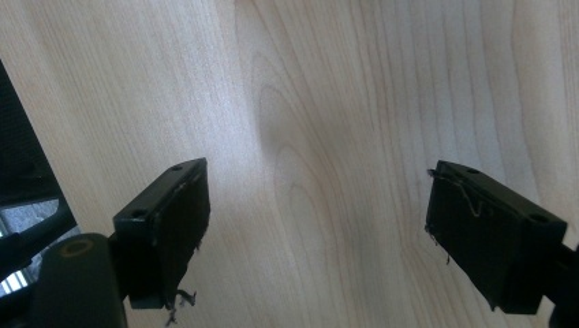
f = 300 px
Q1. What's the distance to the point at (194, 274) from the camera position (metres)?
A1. 0.169

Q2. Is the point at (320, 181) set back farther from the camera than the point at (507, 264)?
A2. Yes.

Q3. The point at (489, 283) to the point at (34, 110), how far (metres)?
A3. 0.205

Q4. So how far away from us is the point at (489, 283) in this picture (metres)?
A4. 0.073

